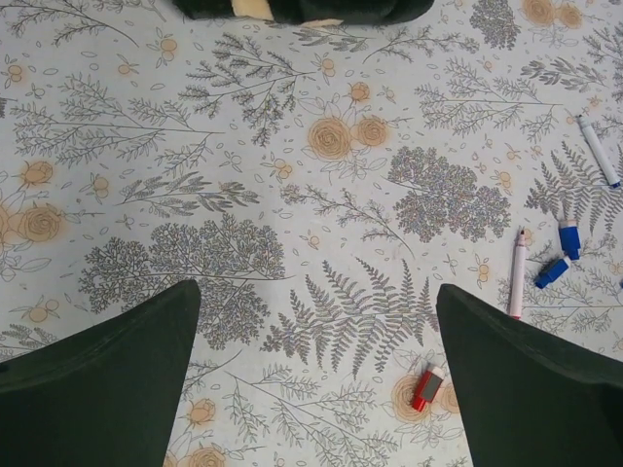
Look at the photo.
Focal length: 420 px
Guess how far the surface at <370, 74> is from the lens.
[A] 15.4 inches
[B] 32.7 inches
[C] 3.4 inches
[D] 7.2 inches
[A] 15.4 inches
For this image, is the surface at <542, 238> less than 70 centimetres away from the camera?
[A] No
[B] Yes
[B] Yes
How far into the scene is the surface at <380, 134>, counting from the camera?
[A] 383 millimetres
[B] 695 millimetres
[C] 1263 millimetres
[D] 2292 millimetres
[A] 383 millimetres
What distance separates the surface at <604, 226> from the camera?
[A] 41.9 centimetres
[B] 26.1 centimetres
[A] 41.9 centimetres
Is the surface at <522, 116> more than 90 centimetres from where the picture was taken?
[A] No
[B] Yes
[A] No
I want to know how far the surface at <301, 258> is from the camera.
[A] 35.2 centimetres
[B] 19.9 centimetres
[A] 35.2 centimetres
